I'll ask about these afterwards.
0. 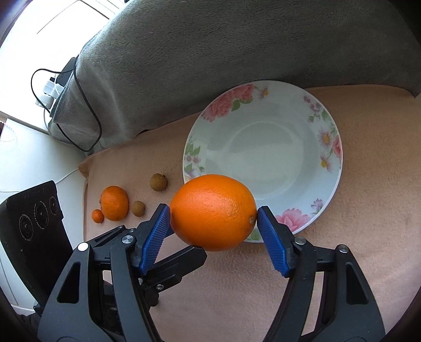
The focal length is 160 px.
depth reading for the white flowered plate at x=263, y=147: 0.178m.
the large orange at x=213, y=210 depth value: 0.103m.
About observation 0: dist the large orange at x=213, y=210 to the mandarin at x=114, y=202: 0.239m.
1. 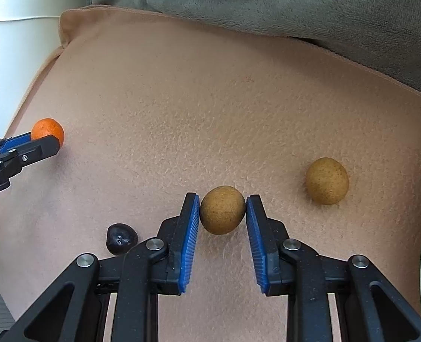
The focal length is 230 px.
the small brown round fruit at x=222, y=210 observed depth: 0.112m.
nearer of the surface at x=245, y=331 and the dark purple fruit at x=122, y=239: The surface at x=245, y=331.
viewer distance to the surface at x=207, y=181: 0.159m.
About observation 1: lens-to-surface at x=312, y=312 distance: 0.049m.
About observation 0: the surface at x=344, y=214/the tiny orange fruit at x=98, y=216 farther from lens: The tiny orange fruit at x=98, y=216.
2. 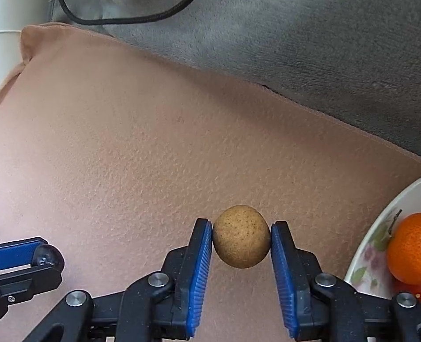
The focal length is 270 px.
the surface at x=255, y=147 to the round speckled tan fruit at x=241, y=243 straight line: 0.084m.
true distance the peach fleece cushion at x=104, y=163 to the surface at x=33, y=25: 0.262m.
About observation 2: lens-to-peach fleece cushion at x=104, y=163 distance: 0.212m.
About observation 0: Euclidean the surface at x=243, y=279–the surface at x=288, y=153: 0.154m.
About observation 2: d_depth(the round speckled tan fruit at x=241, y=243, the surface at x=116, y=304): 0.040m.
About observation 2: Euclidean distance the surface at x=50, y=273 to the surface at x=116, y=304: 0.099m.
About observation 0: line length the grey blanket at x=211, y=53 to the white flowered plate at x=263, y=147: 0.116m.
